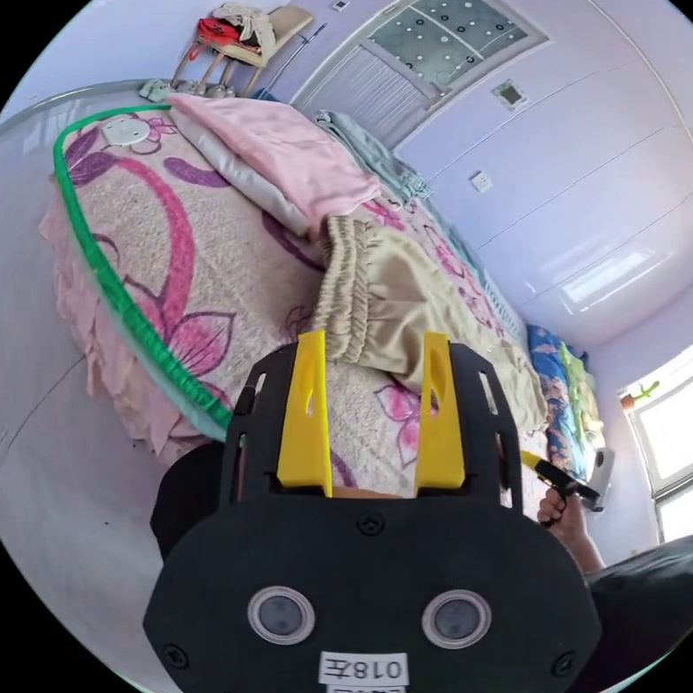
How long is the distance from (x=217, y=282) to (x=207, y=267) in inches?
0.67

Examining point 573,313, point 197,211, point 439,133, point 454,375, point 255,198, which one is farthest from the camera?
point 573,313

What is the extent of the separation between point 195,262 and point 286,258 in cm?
9.2

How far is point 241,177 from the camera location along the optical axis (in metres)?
0.227

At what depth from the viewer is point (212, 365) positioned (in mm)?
180

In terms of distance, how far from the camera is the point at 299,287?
0.805ft

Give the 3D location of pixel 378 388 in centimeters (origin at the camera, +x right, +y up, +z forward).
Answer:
(3.4, -4.5, 26.3)

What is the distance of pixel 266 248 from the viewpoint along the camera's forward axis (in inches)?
9.08

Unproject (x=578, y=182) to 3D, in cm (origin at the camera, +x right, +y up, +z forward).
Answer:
(134.1, 96.6, 81.8)

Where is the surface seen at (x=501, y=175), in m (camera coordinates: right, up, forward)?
(0.888, 1.007, 1.041)

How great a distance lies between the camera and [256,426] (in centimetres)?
7.9

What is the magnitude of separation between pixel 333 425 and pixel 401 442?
0.296 feet

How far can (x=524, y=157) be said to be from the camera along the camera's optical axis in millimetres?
910

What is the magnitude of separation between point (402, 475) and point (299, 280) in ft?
0.772

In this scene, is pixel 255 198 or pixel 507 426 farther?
pixel 255 198

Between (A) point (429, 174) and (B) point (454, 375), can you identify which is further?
(A) point (429, 174)

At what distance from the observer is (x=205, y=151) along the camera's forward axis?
21.0 cm

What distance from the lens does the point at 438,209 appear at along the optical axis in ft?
3.905

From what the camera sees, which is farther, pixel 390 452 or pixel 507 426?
pixel 390 452

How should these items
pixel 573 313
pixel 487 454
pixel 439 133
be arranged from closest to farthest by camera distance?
pixel 487 454, pixel 439 133, pixel 573 313

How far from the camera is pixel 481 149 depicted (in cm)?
100.2

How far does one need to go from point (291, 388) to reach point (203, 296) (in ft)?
0.470

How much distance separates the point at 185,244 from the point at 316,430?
19.9 centimetres
